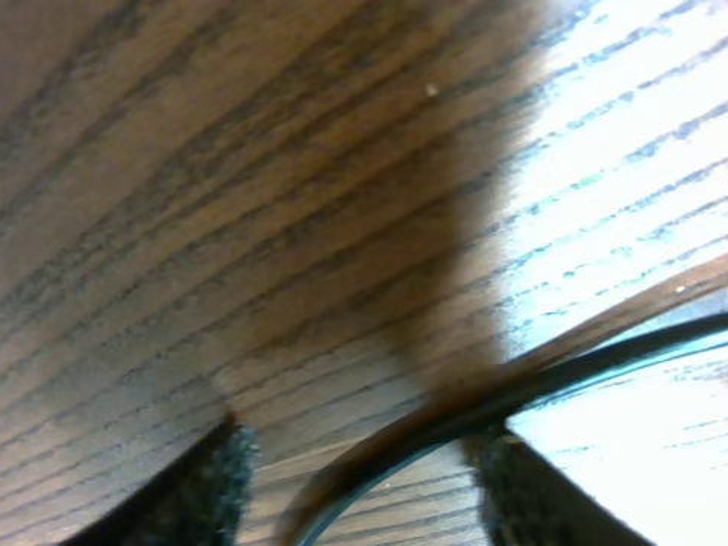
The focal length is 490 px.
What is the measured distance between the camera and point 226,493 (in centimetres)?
8.3

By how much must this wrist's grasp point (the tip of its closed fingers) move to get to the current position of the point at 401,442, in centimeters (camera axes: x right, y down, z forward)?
(0.7, -0.1, 0.1)

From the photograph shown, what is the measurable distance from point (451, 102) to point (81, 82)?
0.05 m

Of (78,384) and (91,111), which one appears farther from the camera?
(78,384)

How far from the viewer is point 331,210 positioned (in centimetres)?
7.2

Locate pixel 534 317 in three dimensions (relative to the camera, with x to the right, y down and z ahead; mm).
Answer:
(28, 7, 81)

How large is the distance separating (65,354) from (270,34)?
0.217ft

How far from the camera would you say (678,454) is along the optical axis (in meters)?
0.10

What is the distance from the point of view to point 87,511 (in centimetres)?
11.0

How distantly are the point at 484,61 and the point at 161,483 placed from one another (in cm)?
7.1

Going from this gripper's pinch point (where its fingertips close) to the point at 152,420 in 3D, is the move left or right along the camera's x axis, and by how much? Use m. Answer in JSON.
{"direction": "left", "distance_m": 0.041}

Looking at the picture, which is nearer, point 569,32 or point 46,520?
point 569,32

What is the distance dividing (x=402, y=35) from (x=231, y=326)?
2.06 inches

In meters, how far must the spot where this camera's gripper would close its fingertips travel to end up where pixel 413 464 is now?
0.01

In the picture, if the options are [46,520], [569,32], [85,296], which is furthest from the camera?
[46,520]

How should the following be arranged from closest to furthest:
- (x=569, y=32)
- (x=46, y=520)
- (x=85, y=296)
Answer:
(x=569, y=32), (x=85, y=296), (x=46, y=520)

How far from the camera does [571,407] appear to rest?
3.56 inches

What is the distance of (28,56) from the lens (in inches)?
2.49

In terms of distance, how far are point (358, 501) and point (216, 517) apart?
35 mm

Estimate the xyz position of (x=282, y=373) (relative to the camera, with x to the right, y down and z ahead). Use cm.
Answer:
(-1.4, 1.8, 8.8)

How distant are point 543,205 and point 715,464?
2.78 inches

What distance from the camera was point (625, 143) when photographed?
6.6 cm

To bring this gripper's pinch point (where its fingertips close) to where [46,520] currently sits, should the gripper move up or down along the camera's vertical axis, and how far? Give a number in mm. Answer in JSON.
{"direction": "down", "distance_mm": 23}

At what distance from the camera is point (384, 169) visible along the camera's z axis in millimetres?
69

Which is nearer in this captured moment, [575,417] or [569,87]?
[569,87]

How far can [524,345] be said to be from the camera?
0.08 metres

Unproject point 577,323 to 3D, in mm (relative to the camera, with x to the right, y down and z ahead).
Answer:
(35, 8, 81)
